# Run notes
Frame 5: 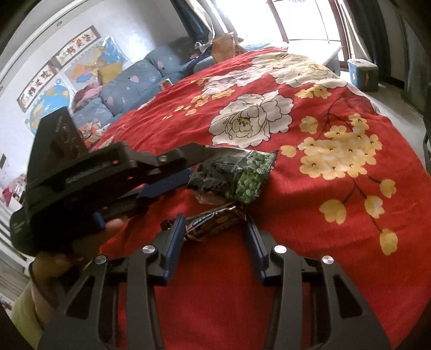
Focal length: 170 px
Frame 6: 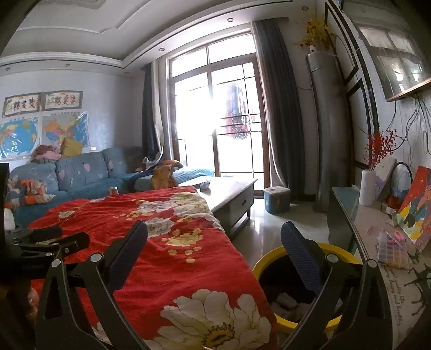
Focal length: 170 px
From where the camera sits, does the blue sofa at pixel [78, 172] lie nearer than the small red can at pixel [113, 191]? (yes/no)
no
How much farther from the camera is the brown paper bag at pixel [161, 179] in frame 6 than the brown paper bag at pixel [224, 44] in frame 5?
0.496 m
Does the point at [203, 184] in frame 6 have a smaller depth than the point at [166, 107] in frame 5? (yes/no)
no
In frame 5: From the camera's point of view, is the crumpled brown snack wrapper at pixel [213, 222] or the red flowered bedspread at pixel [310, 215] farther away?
the crumpled brown snack wrapper
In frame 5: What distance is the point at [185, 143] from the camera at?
0.219 m
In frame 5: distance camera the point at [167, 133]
0.253 m
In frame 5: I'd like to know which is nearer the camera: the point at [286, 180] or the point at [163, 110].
the point at [286, 180]
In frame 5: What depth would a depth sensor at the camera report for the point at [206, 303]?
0.085 m
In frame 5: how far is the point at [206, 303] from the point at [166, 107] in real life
0.401 m
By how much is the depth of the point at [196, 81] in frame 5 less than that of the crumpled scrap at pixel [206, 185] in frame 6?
0.998 m
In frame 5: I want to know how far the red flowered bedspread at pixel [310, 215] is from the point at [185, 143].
0.178 m
